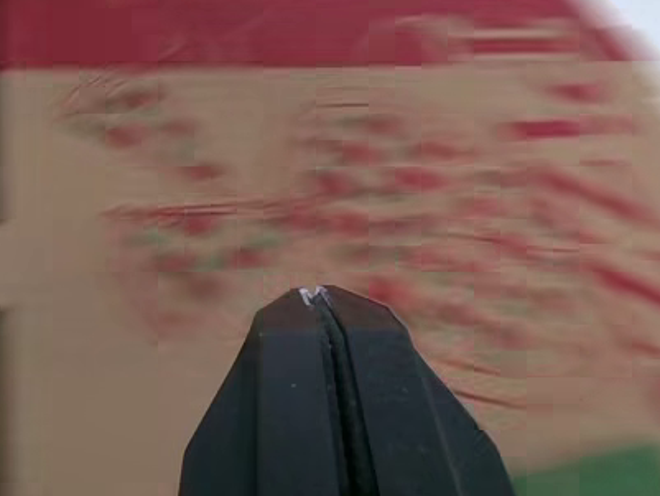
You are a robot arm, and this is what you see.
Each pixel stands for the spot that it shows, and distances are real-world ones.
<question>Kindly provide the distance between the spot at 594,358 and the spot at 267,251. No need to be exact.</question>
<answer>8 cm</answer>
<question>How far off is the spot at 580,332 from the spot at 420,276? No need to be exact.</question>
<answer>4 cm</answer>
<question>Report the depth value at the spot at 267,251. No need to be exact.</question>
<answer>15 cm</answer>
